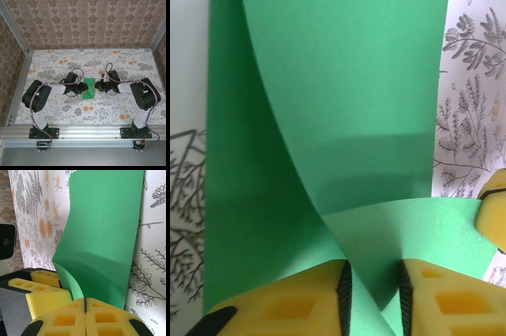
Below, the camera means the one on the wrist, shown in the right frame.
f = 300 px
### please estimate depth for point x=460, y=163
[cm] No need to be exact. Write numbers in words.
seventeen centimetres

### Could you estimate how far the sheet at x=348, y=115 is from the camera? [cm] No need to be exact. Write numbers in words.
nine centimetres

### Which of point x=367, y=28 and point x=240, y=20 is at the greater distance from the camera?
point x=367, y=28

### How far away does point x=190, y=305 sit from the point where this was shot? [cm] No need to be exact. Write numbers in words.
eight centimetres

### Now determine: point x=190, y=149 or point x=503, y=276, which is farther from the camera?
point x=503, y=276

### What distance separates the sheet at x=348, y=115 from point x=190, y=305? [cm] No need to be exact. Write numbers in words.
seven centimetres

